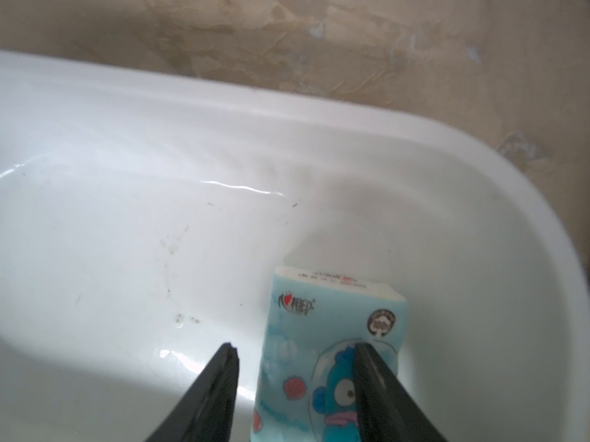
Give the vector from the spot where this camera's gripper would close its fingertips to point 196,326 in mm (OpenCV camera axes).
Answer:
(-50, 0, 29)

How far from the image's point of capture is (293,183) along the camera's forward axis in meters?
0.12

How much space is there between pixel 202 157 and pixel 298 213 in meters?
0.05

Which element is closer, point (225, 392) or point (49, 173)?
point (225, 392)

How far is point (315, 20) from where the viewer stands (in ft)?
0.41

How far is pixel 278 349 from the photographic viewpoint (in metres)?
0.09

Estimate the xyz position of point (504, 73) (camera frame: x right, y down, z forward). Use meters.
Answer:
(0.102, -0.067, 0.120)

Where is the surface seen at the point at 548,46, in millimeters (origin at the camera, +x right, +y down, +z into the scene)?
(123, -79, 119)

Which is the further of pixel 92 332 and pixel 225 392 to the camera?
pixel 92 332

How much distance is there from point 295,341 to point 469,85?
0.14 metres

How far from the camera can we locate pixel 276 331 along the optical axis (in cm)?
9.2

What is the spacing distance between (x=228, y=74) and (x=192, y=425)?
0.13 m

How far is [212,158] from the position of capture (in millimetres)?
113

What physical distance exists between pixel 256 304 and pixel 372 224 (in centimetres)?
6.7

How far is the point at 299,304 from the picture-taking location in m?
0.09

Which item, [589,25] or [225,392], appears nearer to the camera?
[225,392]

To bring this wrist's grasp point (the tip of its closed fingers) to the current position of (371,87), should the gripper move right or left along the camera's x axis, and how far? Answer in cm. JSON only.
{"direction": "right", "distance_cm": 3.8}

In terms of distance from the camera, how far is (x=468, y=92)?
4.76 inches

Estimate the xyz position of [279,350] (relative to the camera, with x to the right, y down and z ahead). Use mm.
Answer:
(-6, 44, 92)

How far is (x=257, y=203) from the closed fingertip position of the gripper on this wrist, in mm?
67

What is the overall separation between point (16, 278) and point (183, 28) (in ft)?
0.49

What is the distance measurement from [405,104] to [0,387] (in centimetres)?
24.8

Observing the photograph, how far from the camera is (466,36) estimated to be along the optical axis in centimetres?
12.1

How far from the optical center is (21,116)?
92 millimetres

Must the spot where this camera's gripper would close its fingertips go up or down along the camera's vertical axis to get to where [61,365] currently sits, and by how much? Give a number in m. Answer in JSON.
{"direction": "down", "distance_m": 0.020}
